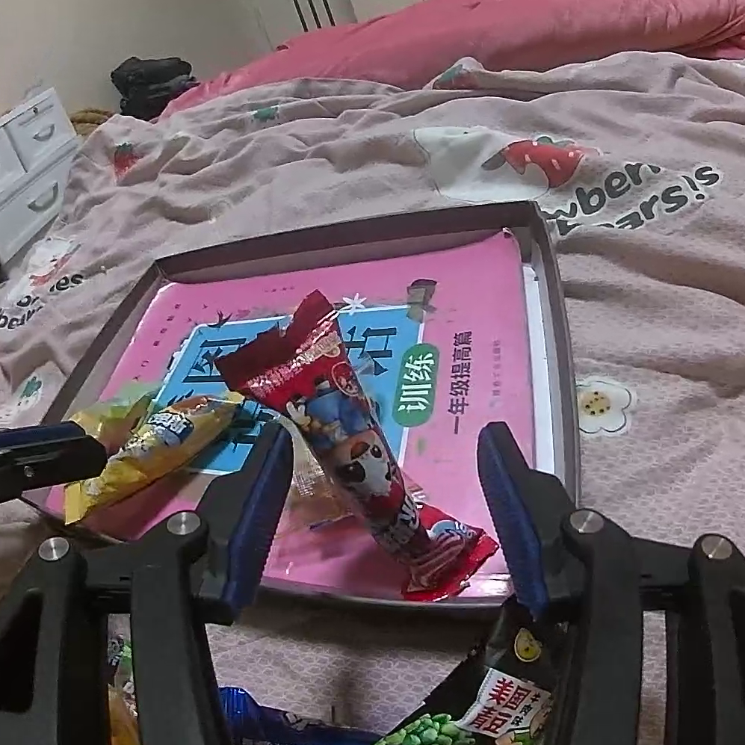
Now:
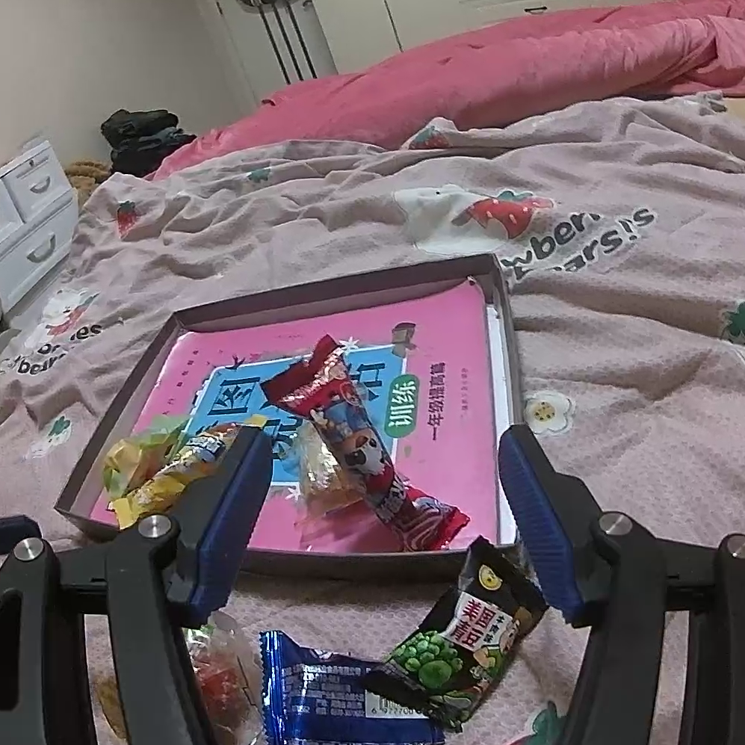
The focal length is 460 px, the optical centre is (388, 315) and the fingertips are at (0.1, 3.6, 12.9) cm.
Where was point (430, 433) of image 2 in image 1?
[451, 423]
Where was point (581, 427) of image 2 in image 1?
[642, 428]
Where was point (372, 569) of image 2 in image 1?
[368, 607]
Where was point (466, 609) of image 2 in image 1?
[493, 691]
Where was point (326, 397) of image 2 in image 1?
[310, 385]
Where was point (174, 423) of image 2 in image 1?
[143, 391]
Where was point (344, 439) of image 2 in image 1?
[336, 445]
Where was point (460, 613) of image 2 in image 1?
[485, 696]
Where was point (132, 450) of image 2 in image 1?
[90, 424]
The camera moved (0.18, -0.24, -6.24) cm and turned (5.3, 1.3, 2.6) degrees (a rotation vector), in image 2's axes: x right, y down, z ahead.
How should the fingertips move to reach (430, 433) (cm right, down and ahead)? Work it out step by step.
In image 1: (451, 423)
Lens distortion: small
Corrected for the turn = (451, 423) rotated by (-5.3, -1.3, -2.6) degrees = (448, 466)
Parallax in y = 466 − 433 = 33 px
Pixels from centre = 466 − 315 = 151 px
Depth = (focal length × move down − pixels from centre × move ahead) / parallax = (460 × (-0.24) − 151 × (-6.24)) / 33 = (-110.4 − (-942.24)) / 33 = 831.84 / 33 = 25.2 cm
Right of the camera ≈ 2.4 cm
Down from the camera ≈ 6.6 cm
Offset = (right, down, depth) − fingertips = (2.4, 6.6, 25.2) − (0.1, 3.6, 12.9) = (2.3, 3.0, 12.3) cm
Between the fingers? no
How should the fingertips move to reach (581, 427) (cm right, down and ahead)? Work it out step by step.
In image 1: (642, 428)
Lens distortion: too large to triangulate
Depth ≈ 23.2 cm
Right of the camera ≈ 10.6 cm
Down from the camera ≈ 6.2 cm
Offset = (right, down, depth) − fingertips = (10.6, 6.2, 23.2) − (0.1, 3.6, 12.9) = (10.5, 2.6, 10.3) cm
Between the fingers? no
